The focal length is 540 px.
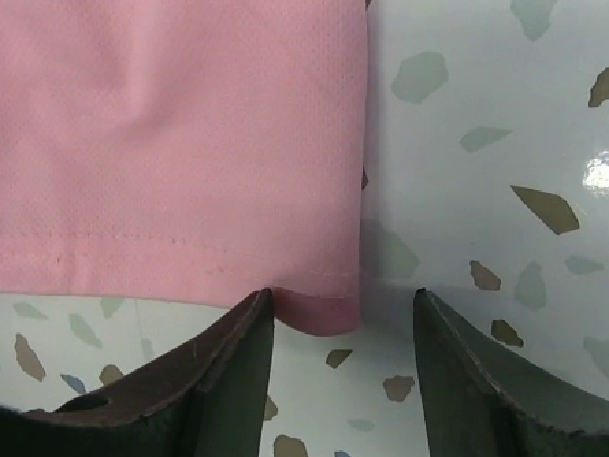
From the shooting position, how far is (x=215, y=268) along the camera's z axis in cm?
16.1

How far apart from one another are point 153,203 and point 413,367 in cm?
9.1

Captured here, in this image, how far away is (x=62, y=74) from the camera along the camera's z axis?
0.516 ft

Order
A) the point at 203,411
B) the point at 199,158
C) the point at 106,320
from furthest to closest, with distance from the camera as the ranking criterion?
the point at 106,320 > the point at 199,158 > the point at 203,411

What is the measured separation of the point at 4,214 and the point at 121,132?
5.6cm

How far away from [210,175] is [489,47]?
0.262 ft

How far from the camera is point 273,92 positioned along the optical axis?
13.7cm

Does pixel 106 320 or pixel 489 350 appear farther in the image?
pixel 106 320

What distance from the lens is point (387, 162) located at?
0.456 feet

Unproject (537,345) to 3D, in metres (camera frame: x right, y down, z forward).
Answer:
(0.063, 0.032, 0.141)

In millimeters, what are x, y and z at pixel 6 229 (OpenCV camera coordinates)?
(-98, 0, 184)

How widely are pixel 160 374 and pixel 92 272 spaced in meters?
0.097

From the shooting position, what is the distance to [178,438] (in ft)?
0.227

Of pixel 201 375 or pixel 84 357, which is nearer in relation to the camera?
pixel 201 375

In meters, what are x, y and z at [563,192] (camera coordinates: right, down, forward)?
(0.063, -0.009, 0.126)

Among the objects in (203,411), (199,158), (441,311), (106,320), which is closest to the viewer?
(203,411)

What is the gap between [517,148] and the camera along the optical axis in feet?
0.414

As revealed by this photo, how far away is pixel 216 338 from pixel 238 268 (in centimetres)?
5.2

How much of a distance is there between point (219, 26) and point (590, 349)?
0.416ft

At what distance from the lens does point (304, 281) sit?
15.0 cm

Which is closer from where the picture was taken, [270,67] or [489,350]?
[489,350]

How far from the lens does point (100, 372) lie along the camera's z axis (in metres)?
0.206

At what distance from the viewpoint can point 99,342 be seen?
0.658 feet
